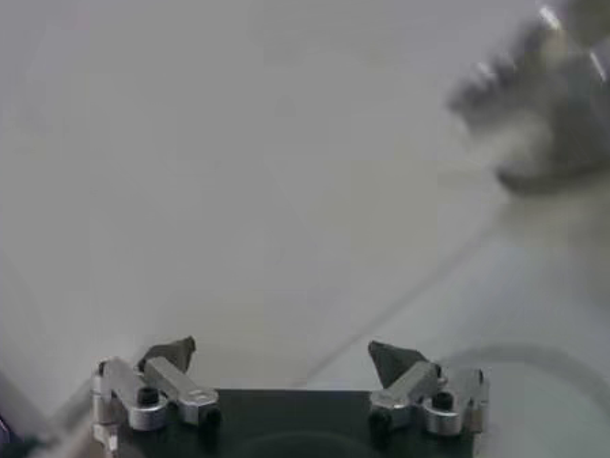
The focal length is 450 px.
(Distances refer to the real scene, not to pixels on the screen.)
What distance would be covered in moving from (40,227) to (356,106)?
49.5cm

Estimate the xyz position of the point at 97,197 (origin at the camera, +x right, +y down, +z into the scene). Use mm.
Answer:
(-306, -46, 631)

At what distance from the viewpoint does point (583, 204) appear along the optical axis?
28.5 centimetres

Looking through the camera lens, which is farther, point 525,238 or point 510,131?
point 525,238

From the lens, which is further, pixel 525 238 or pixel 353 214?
pixel 353 214

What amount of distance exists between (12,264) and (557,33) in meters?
0.743

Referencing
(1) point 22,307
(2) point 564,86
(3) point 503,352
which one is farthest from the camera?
(1) point 22,307

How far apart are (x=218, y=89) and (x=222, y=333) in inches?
14.07

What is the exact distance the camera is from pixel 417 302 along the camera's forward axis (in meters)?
0.649

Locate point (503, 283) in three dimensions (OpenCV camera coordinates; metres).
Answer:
(0.229, 0.064, 0.541)

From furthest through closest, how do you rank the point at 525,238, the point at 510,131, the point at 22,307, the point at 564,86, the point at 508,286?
the point at 22,307, the point at 525,238, the point at 508,286, the point at 510,131, the point at 564,86

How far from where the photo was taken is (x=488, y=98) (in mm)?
290

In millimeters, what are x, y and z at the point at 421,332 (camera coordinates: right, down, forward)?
(146, 131, 577)

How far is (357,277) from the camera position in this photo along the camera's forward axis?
0.666 metres

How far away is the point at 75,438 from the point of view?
43.3cm

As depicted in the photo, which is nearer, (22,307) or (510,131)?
(510,131)

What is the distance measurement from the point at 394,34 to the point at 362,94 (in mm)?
88

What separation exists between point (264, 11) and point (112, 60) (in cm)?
22.1

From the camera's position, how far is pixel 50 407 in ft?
2.214

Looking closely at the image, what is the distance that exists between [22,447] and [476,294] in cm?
57.5

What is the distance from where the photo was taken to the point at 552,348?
40.8cm

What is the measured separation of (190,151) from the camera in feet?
2.058

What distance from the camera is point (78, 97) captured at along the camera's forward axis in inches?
23.92
